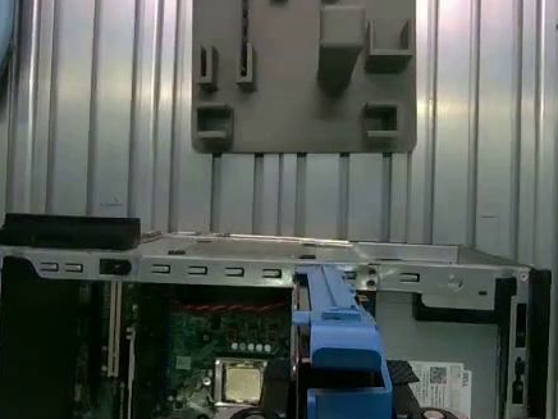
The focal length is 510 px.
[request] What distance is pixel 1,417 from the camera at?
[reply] Its depth is about 33.5 cm.
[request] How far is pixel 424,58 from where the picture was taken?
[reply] Roughly 46.3 cm.
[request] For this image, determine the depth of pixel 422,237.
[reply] The depth is 46.4 cm.
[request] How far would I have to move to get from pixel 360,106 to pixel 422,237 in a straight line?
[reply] roughly 13.4 cm
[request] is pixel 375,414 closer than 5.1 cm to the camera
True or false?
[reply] false
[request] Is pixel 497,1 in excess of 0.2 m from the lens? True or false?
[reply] true
